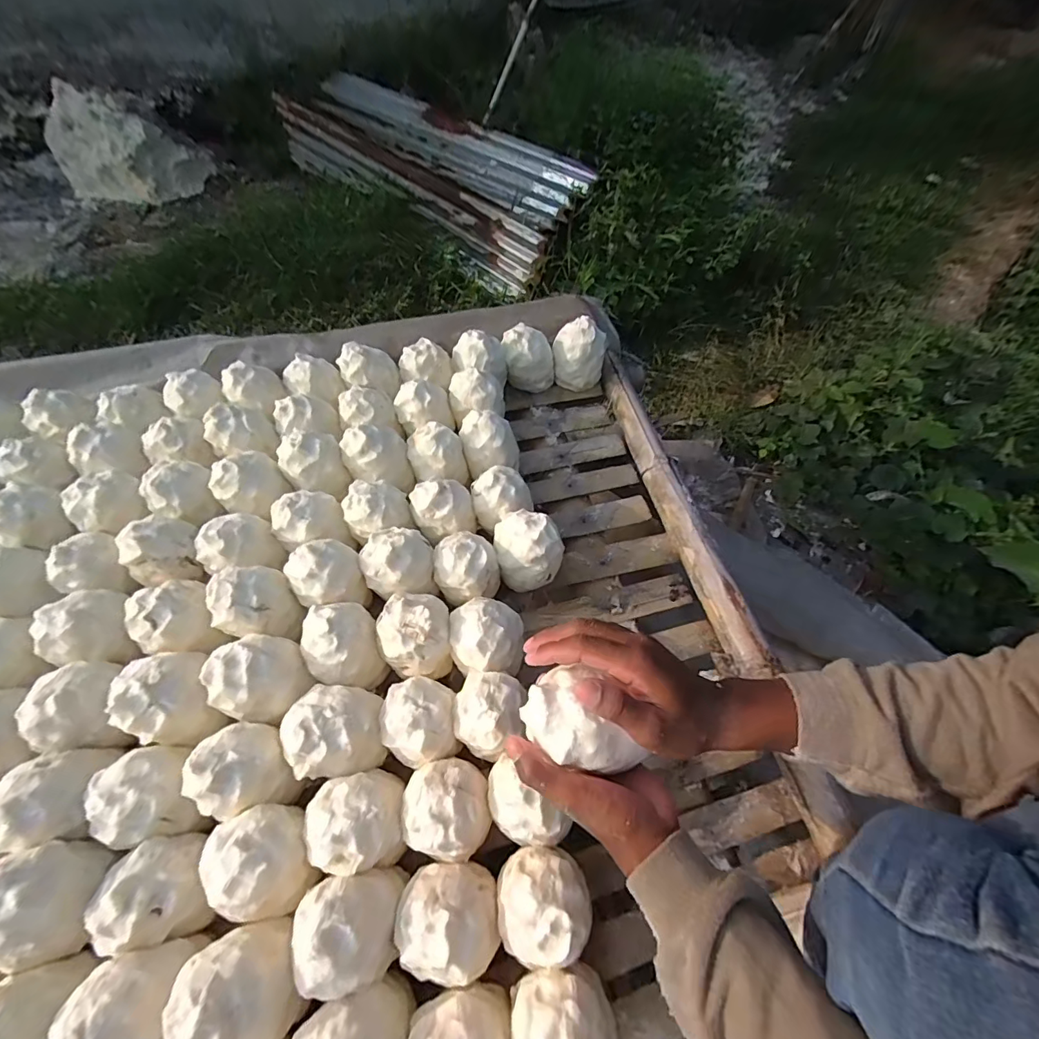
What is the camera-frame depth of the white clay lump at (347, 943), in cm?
38.3
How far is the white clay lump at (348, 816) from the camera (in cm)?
43.8
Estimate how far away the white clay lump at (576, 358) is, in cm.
77.8
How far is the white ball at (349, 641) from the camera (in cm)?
50.9
